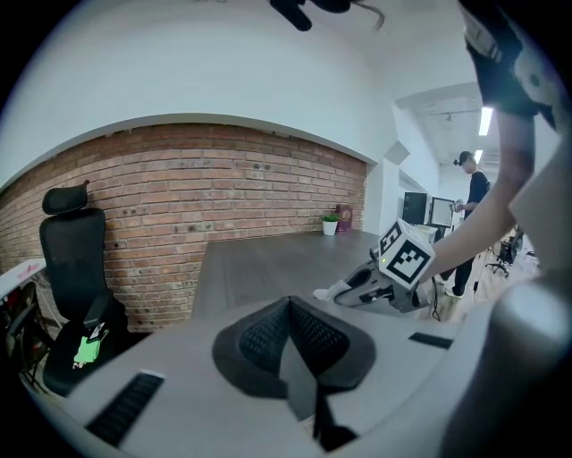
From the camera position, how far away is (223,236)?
763 mm

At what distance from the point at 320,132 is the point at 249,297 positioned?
953 mm

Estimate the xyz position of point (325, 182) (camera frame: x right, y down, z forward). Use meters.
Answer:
(0.317, -0.365, 1.019)

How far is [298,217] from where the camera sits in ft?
3.169

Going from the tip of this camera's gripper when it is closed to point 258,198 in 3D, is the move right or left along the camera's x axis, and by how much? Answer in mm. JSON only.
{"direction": "left", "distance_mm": 177}

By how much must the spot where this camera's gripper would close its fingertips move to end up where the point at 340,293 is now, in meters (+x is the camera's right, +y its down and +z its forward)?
(0.102, 0.080, 0.139)

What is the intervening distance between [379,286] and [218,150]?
897mm

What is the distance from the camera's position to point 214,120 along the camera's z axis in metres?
0.543

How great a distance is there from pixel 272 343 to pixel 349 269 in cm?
46.2

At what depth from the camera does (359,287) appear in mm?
221

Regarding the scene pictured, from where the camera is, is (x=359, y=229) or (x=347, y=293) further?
(x=359, y=229)

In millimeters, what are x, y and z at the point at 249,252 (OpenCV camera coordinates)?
(-167, 111, 608)

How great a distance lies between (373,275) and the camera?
0.703 ft

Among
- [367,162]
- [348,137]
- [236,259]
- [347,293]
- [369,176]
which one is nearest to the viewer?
[347,293]

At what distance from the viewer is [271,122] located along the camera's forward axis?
62.1 centimetres

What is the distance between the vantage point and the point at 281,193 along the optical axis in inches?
34.48

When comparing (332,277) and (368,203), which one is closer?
(332,277)

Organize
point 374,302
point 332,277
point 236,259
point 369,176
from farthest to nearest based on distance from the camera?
point 369,176 → point 236,259 → point 332,277 → point 374,302

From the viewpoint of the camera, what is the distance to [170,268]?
2.114 ft

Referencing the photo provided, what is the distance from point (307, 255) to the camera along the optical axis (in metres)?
0.591

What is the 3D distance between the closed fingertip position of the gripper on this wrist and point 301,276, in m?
0.325

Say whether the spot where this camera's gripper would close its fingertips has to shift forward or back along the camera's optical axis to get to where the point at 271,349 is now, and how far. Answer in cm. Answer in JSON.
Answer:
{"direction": "back", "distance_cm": 3.8}

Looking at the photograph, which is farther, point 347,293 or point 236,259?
point 236,259

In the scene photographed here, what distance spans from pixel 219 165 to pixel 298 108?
0.584 metres

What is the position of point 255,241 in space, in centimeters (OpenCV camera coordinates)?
(-18.3, 7.3, 78.5)

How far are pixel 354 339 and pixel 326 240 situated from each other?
812 mm

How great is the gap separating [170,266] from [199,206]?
0.407m
